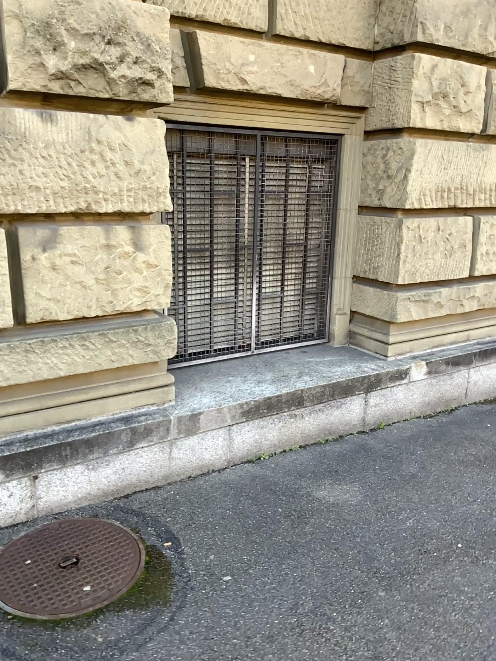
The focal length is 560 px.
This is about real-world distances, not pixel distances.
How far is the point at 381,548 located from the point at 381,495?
49 centimetres

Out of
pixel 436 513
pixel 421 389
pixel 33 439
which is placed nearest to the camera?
pixel 33 439

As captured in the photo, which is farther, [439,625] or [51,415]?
[51,415]

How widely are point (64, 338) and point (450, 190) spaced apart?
2779 mm

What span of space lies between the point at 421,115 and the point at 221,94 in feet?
4.47

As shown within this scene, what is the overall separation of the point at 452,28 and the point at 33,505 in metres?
3.80

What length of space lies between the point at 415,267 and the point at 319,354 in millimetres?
915

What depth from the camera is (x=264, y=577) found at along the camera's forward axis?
2429 millimetres

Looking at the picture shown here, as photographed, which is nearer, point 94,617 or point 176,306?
point 94,617

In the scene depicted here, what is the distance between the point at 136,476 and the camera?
2988mm

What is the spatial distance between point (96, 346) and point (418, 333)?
243 centimetres

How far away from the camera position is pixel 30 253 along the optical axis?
101 inches

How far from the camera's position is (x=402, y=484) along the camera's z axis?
324cm

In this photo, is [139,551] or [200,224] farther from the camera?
[200,224]

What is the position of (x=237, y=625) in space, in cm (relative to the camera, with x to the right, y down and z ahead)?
(-4, 111, 215)

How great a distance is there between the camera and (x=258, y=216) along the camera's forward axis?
12.7 ft

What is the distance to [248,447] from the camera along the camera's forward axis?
11.0 ft

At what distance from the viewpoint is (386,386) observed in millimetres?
3935

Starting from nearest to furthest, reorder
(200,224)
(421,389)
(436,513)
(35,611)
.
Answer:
(35,611)
(436,513)
(200,224)
(421,389)

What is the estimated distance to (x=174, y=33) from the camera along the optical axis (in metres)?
3.05

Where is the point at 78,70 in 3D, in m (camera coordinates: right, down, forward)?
(-0.74, -1.13, 2.43)

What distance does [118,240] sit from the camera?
280 cm

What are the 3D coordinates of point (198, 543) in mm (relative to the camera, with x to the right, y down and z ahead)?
(-232, 984, 2630)
